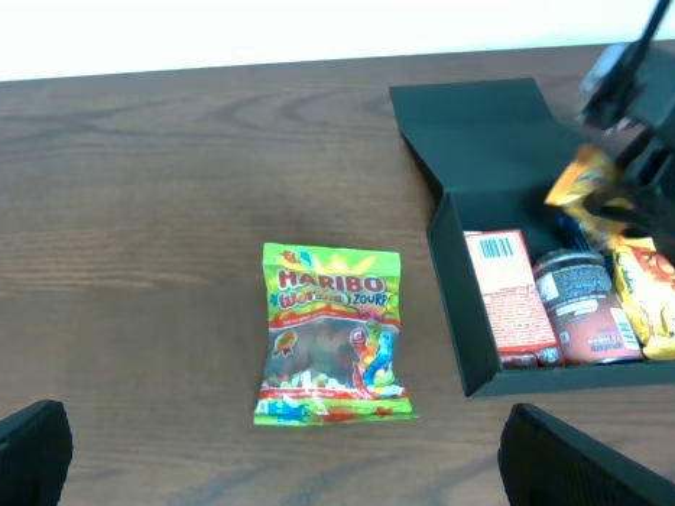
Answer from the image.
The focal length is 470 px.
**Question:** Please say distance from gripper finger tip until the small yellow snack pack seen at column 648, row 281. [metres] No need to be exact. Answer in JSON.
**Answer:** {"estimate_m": 0.44}

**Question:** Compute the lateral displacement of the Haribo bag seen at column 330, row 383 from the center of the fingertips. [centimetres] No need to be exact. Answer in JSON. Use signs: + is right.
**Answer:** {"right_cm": 4}

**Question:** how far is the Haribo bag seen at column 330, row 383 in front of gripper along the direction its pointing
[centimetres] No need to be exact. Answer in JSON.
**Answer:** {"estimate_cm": 25}

